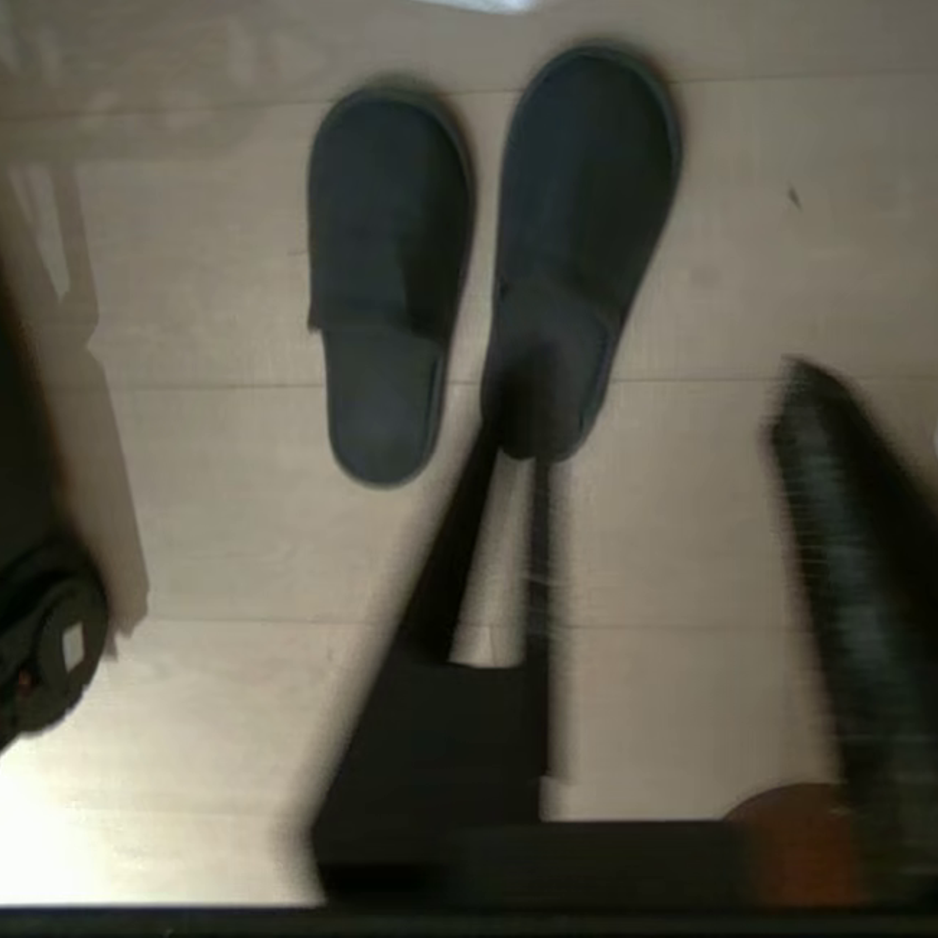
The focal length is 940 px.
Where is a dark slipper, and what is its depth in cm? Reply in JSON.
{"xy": [387, 168], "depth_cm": 63.9}
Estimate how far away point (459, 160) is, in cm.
65.3
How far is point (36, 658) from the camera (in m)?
0.708
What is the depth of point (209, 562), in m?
0.796
